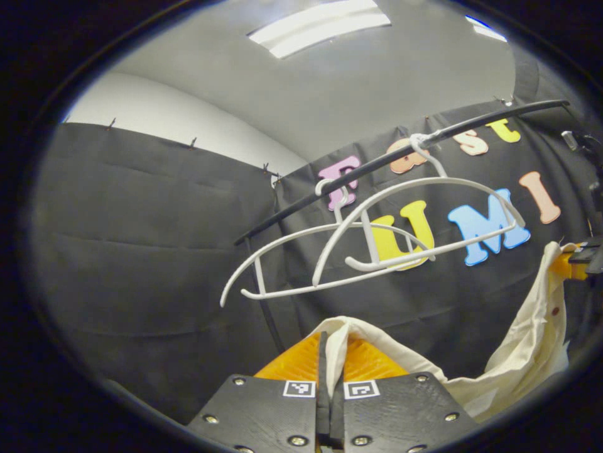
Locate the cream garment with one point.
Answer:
(517, 352)

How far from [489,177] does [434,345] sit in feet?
2.957

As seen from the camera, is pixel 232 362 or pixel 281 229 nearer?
pixel 232 362

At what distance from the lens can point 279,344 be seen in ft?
1.690

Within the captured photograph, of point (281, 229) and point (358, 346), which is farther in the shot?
point (281, 229)

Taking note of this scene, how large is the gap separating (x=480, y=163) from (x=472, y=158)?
0.053m

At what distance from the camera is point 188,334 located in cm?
63.9

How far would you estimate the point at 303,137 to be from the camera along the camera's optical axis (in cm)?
235.8

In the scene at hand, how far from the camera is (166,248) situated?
740 mm

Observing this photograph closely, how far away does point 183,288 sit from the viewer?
28.64 inches

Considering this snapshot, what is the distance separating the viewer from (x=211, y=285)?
0.832 m

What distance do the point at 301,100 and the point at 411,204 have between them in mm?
1816

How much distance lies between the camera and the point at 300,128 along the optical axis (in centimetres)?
221.4

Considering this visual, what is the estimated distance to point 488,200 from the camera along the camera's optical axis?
570 mm

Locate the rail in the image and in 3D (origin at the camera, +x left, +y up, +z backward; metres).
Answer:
(389, 157), at (-0.141, 0.130, -0.289)

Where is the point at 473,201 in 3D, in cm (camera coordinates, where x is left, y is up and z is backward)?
(-73.1, 12.9, -62.5)

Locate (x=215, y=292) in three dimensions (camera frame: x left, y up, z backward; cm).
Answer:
(40.6, -33.8, -82.9)

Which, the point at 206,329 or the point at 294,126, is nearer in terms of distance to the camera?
the point at 206,329

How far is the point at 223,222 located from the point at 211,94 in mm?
1763
